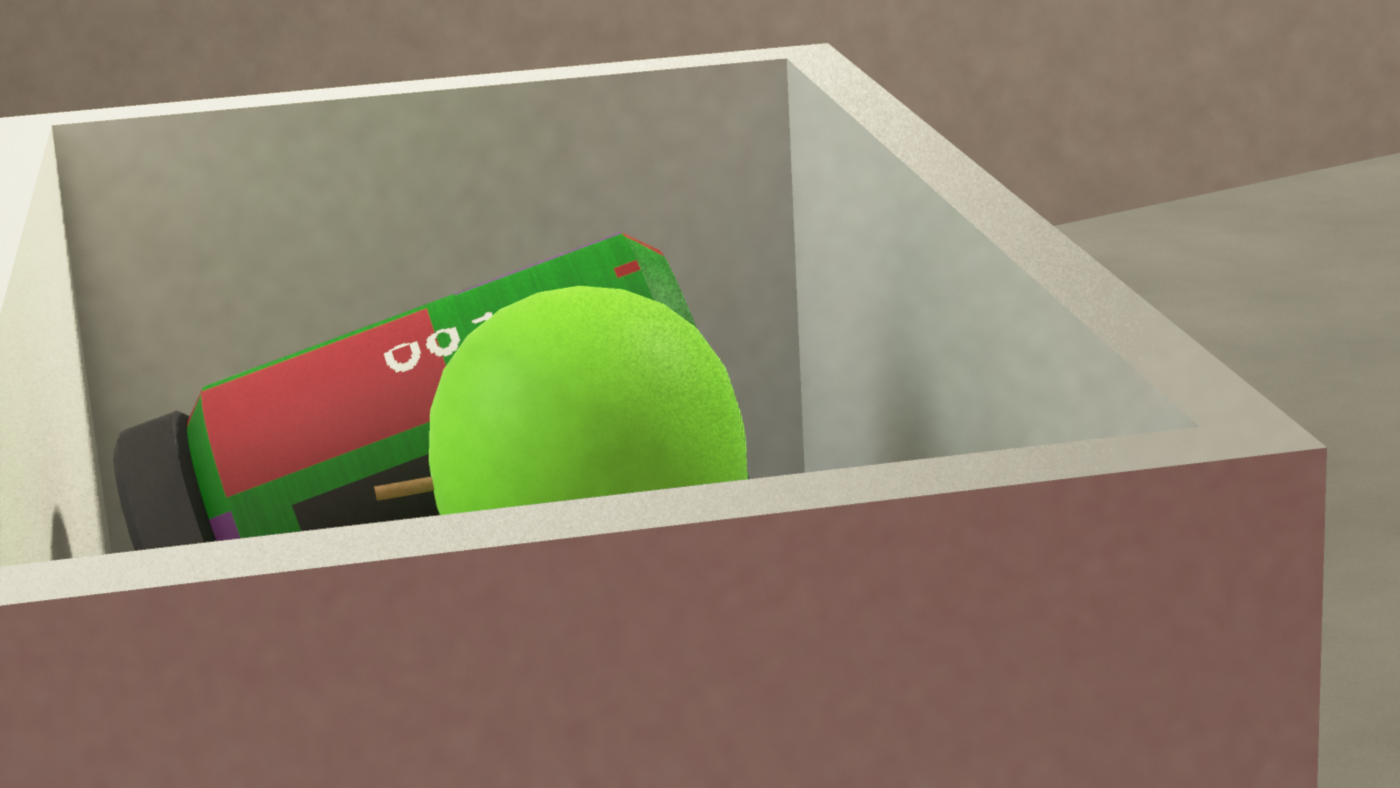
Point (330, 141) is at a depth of 60 cm.
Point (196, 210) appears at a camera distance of 60 cm.
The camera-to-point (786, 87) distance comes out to 61 cm.
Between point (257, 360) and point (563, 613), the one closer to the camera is point (563, 613).
